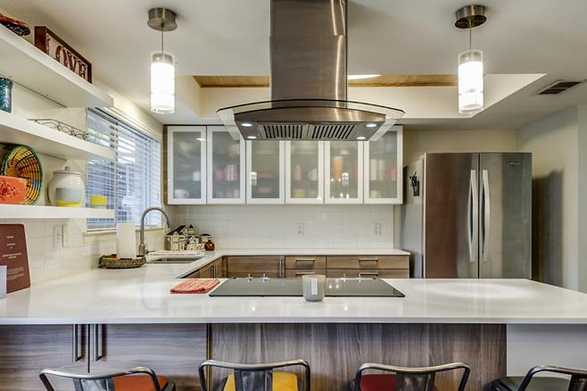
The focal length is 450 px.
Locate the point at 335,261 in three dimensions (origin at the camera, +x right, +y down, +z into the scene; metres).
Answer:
(0.39, 0.60, 4.02)

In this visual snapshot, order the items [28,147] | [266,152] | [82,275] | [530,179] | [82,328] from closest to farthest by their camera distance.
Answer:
[82,328] < [28,147] < [82,275] < [530,179] < [266,152]

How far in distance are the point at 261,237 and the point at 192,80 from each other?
169cm

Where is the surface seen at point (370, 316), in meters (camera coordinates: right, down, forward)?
(0.27, 0.43, 1.53)

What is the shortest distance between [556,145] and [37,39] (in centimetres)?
386

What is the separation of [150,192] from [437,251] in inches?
101

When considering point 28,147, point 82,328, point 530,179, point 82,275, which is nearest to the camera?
point 82,328

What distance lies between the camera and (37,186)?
90.0 inches

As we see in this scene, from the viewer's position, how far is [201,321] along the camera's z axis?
1531mm

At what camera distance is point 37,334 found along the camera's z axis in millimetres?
1809

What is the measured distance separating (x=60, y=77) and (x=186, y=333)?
1260 millimetres

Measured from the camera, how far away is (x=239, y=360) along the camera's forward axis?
1.77m

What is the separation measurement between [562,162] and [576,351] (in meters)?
2.55

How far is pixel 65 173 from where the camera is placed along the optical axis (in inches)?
90.8

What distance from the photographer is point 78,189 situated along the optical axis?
2.32 metres

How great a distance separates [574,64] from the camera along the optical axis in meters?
2.60

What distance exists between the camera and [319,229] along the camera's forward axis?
4.63 metres

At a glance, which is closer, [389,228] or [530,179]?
[530,179]

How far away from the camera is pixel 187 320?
1535mm

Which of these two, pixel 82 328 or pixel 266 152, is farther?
pixel 266 152

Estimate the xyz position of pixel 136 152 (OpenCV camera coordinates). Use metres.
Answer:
(-1.30, -0.35, 3.86)

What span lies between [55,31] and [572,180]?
373 cm
